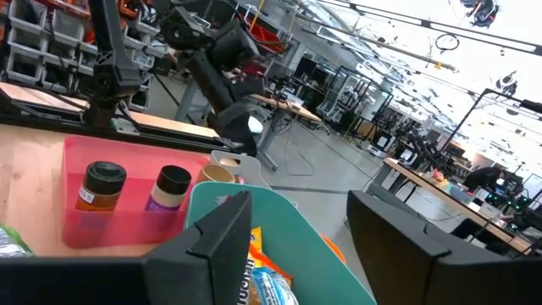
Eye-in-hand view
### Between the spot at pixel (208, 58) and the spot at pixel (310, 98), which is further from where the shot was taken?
It's the spot at pixel (310, 98).

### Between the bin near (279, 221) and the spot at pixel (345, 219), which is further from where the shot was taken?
It's the spot at pixel (345, 219).

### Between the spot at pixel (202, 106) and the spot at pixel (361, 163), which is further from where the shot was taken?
It's the spot at pixel (361, 163).

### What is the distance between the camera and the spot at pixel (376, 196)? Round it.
2.7 m.

